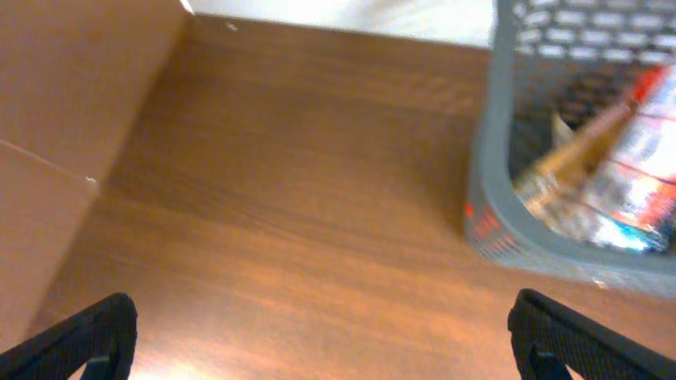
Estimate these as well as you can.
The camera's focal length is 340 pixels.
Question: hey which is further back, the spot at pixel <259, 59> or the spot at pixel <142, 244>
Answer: Farther: the spot at pixel <259, 59>

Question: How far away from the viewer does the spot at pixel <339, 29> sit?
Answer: 674 mm or so.

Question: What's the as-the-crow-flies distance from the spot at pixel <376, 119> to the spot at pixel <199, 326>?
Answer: About 432 mm.

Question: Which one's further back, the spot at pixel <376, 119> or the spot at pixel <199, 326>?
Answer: The spot at pixel <376, 119> sits farther back.

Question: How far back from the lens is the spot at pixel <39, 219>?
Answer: Around 509 mm.

